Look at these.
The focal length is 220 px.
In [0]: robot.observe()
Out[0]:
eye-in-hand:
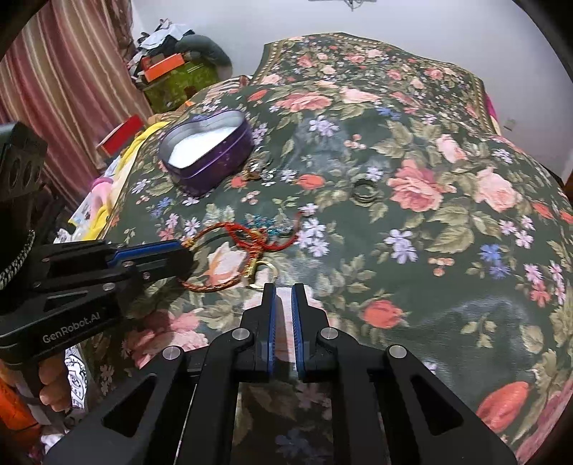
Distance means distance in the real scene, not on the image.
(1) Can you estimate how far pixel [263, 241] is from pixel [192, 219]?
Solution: About 6.6 cm.
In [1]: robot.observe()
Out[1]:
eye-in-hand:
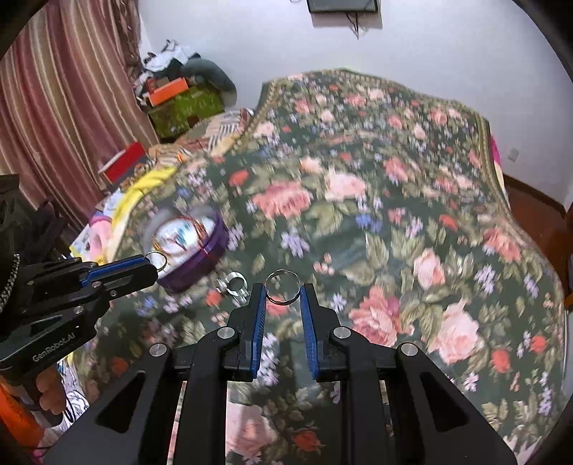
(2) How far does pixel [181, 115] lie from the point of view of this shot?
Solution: About 125.5 cm.
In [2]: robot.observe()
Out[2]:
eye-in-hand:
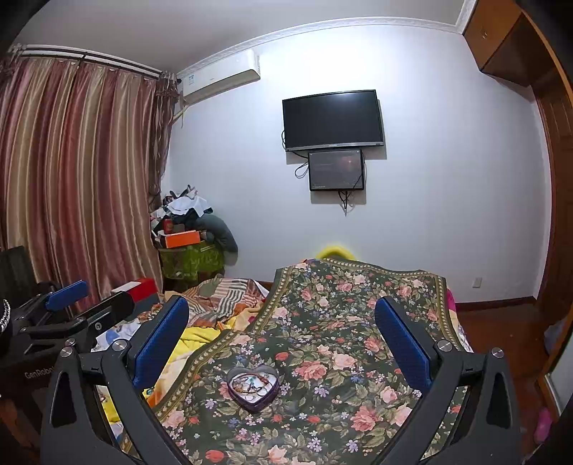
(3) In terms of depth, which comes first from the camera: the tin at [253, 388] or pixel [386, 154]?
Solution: The tin at [253, 388].
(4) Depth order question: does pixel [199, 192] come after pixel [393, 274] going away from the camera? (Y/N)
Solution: Y.
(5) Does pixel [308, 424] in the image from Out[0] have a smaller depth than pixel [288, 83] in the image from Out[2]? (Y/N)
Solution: Y.
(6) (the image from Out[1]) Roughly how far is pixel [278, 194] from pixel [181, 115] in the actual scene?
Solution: About 145.1 cm.
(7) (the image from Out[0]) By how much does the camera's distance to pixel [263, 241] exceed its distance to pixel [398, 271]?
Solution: About 3.5 cm.
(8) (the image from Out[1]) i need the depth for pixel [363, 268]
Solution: About 18.3 cm.
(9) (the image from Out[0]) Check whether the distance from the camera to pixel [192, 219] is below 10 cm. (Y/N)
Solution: N.
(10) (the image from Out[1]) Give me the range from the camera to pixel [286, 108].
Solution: About 52.6 cm.
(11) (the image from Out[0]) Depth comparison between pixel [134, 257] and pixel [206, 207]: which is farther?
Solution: Pixel [206, 207].
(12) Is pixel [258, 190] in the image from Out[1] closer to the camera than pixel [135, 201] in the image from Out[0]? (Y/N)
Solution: N.
